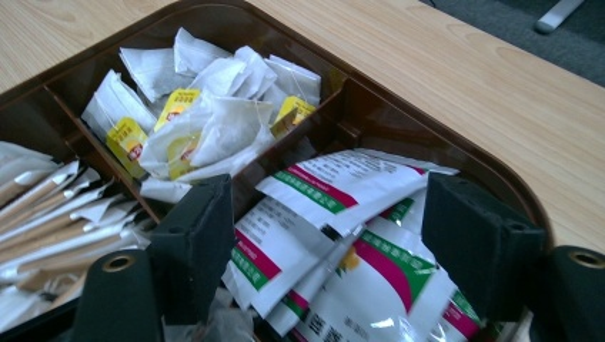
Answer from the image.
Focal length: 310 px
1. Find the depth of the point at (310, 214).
That's 5.9 inches.
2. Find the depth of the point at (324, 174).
That's 6.5 inches.
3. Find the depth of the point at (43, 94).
That's 7.0 inches.
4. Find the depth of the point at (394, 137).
That's 7.0 inches.
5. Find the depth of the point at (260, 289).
That's 5.2 inches.
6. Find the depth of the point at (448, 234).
That's 3.4 inches.
